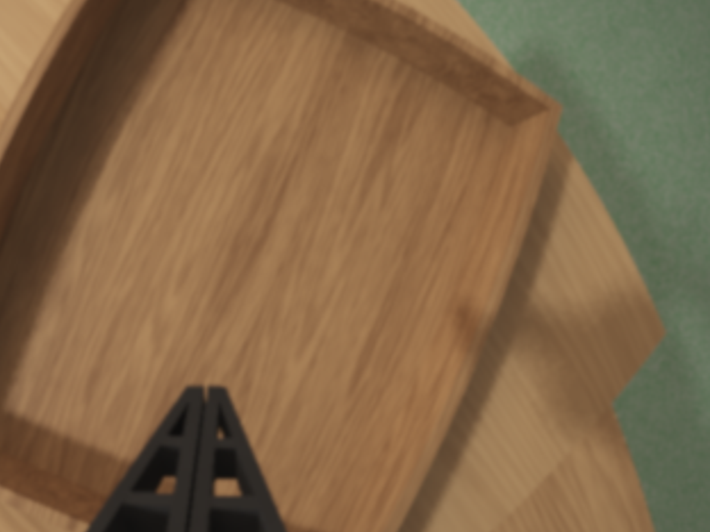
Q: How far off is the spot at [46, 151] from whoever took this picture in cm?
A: around 23.0 centimetres
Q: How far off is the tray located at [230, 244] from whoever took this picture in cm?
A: around 25.6 centimetres
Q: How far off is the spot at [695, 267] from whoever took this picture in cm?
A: around 166.9 centimetres
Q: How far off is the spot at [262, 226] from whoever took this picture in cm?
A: around 26.2 centimetres
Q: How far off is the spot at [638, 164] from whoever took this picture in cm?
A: around 159.2 centimetres
